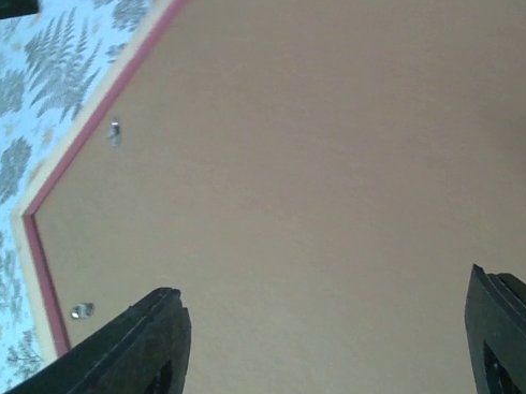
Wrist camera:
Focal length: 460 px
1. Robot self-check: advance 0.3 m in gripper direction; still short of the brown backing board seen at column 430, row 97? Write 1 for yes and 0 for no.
0
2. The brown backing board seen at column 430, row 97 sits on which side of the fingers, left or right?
Right.
